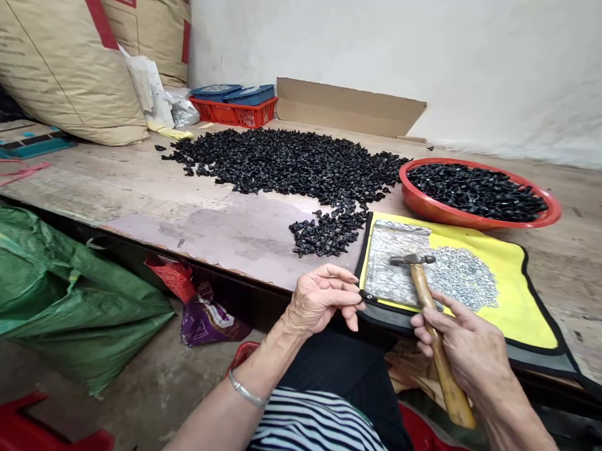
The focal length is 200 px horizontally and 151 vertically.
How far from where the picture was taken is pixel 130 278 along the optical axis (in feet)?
2.352

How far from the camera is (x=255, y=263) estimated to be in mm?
357

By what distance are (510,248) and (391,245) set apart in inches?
9.06

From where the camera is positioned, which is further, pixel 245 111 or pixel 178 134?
pixel 245 111

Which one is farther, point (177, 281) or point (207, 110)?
point (207, 110)

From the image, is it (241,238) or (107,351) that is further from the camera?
(107,351)

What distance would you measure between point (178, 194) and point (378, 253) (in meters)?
0.498

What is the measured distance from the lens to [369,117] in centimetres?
85.2

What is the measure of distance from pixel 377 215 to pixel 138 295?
3.071ft

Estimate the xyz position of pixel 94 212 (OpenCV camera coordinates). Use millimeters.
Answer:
(-471, -37, 416)

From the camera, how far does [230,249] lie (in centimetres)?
37.3

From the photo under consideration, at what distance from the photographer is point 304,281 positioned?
0.878 feet

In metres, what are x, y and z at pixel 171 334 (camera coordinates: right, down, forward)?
(-0.561, 0.630, 0.822)

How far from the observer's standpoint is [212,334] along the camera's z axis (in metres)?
0.727

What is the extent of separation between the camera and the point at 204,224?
1.369 ft

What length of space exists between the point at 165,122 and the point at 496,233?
46.28 inches

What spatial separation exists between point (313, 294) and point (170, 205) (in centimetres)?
42.6

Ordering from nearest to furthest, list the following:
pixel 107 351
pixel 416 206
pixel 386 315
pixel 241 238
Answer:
pixel 386 315, pixel 241 238, pixel 416 206, pixel 107 351

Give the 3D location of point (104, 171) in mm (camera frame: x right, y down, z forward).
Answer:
(-569, -208, 530)

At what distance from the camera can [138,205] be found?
17.45 inches

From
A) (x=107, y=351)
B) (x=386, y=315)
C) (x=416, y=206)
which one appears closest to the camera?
(x=386, y=315)

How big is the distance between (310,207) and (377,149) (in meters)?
0.506

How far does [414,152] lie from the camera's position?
2.580ft
